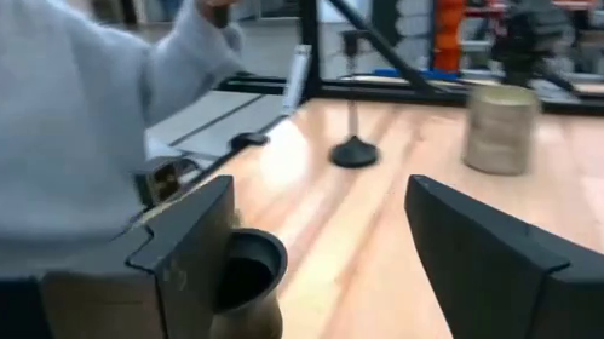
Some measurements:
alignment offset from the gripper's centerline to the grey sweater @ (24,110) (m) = left: 0.273, then down: 0.072
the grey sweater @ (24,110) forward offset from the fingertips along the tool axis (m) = 0.282
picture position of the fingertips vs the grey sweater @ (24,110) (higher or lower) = lower
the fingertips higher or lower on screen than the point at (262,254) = higher
